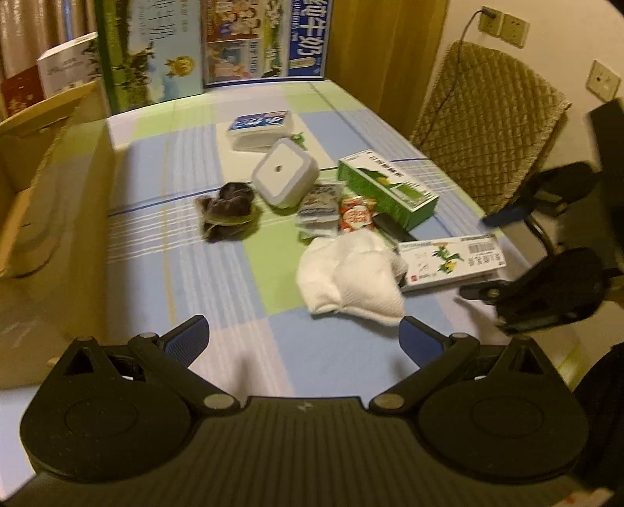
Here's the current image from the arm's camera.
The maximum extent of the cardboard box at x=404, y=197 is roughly 12.4 cm.
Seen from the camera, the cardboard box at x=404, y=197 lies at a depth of 29.8 cm.
